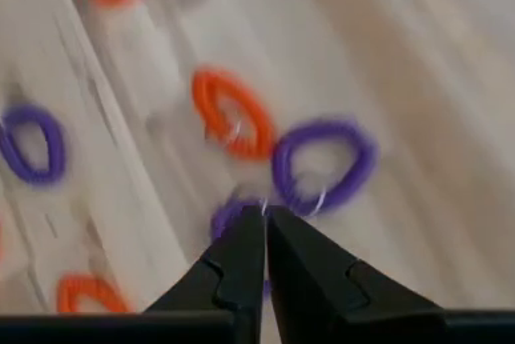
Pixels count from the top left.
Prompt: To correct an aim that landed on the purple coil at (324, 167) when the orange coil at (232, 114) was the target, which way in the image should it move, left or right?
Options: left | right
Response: left

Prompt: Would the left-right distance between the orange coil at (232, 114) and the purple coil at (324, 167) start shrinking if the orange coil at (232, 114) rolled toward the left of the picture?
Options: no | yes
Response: no

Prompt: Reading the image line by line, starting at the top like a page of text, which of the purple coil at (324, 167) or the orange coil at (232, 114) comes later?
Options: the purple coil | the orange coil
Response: the purple coil

